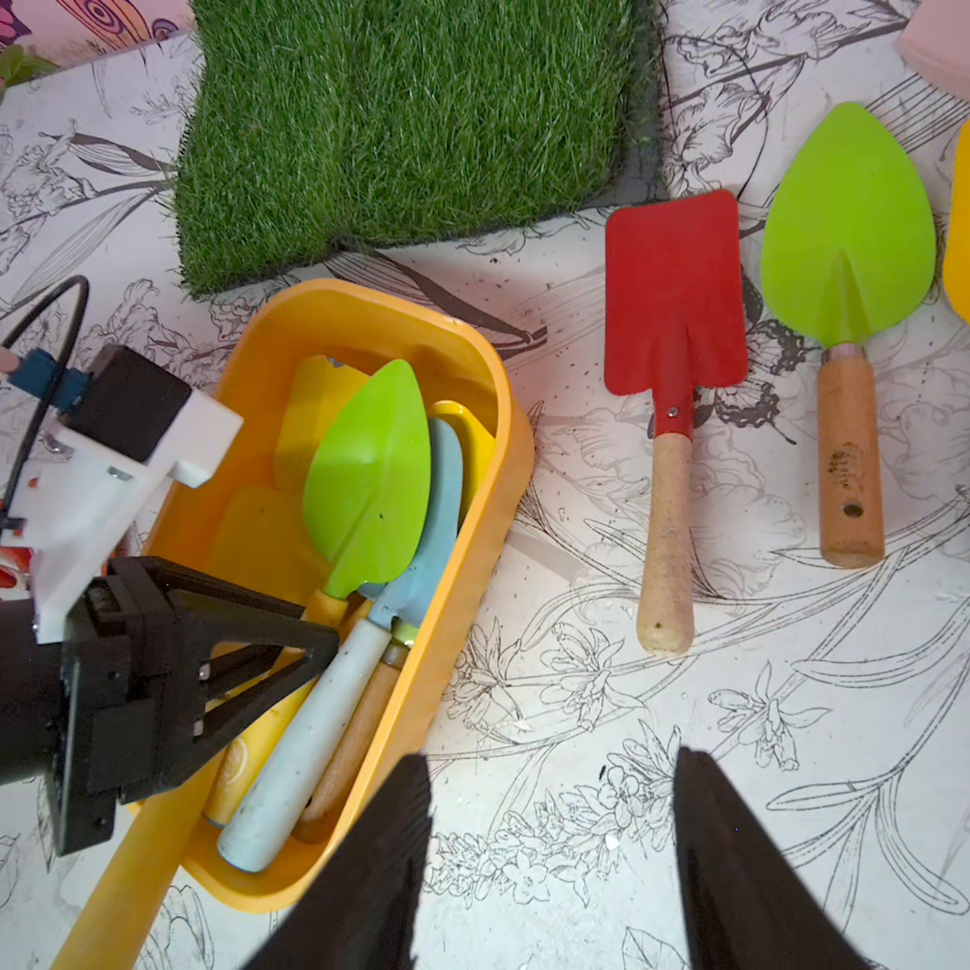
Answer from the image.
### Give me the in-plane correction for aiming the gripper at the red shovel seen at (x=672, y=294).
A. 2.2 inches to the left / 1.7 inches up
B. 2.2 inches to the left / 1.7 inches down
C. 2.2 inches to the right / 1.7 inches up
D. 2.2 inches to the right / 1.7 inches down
C. 2.2 inches to the right / 1.7 inches up

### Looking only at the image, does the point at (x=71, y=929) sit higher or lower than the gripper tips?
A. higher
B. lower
B. lower

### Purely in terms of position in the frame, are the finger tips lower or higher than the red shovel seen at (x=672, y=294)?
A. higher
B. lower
B. lower

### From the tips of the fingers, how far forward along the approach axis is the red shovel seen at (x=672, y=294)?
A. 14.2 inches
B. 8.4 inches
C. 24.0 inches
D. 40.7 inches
B. 8.4 inches

